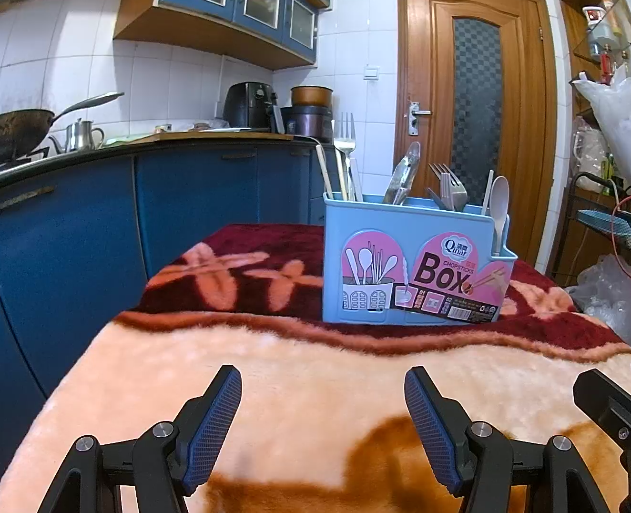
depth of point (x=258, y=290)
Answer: Approximately 12.0 inches.
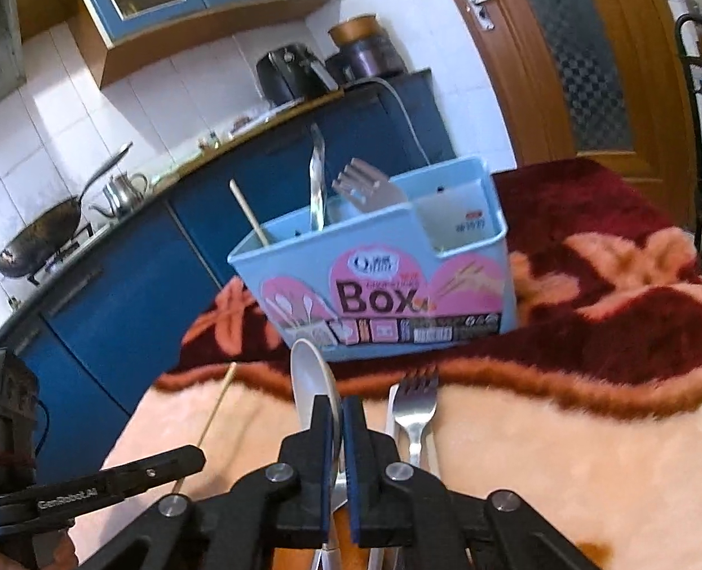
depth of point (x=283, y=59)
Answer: Approximately 41.8 inches.
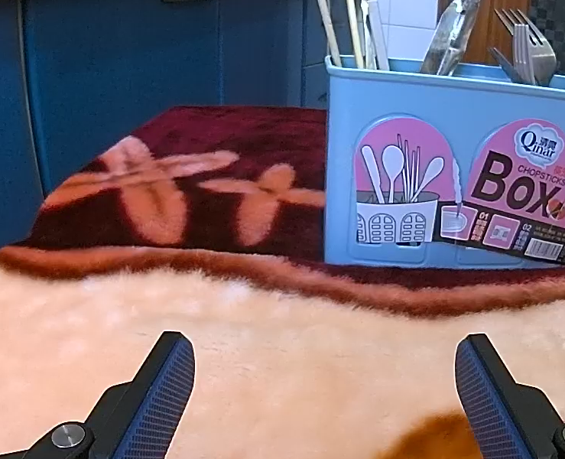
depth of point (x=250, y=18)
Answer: Approximately 40.2 inches.
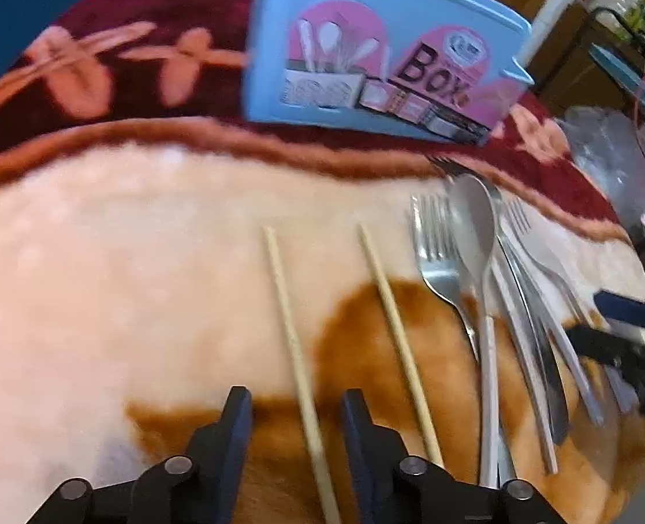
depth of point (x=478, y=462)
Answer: Approximately 4.9 inches.
